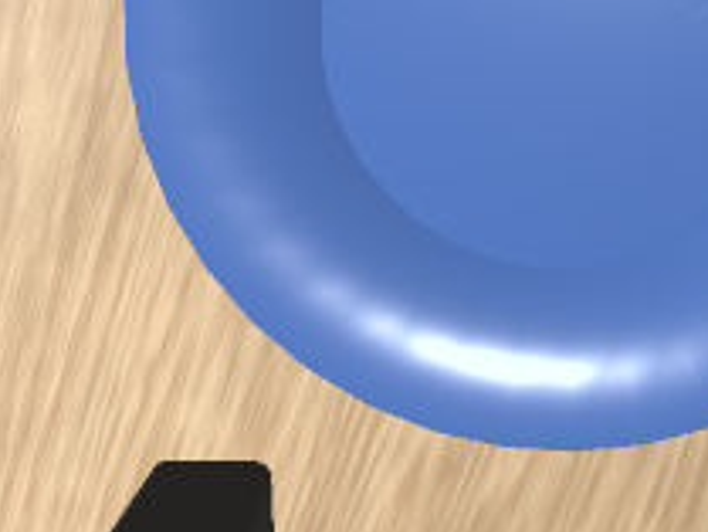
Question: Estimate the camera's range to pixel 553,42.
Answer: Approx. 387 millimeters.

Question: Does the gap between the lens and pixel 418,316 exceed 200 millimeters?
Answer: Yep.

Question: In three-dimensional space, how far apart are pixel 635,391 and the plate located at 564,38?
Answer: Approx. 79 millimeters.

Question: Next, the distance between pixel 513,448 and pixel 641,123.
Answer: Approx. 84 millimeters.

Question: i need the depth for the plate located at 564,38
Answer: Approx. 386 millimeters.

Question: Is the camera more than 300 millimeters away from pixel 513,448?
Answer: Yep.

